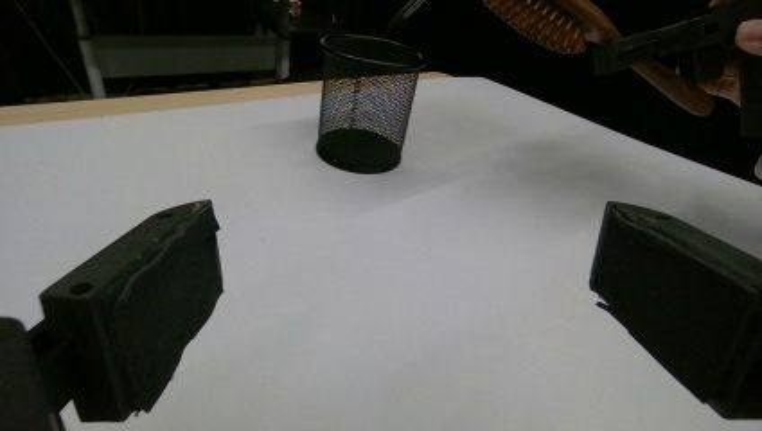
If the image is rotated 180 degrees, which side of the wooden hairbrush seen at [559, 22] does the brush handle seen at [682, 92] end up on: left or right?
left

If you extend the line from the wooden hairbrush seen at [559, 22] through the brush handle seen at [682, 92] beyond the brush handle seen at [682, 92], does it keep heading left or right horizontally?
right

